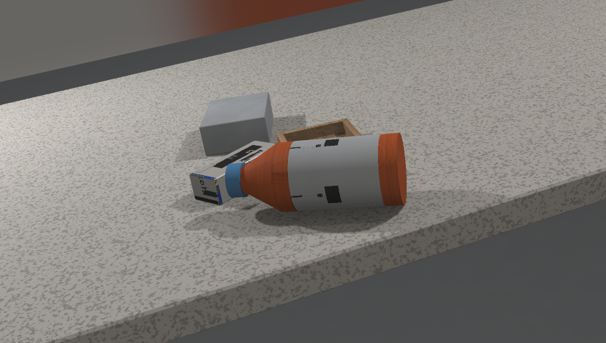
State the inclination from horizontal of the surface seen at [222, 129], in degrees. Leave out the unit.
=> 90
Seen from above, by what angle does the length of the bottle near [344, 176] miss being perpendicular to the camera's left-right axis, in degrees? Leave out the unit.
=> 74
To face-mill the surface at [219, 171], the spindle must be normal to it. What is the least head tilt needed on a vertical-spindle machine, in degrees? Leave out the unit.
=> 0
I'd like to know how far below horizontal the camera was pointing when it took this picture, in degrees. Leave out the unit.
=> 22
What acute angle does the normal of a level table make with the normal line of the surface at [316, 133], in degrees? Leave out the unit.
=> 89
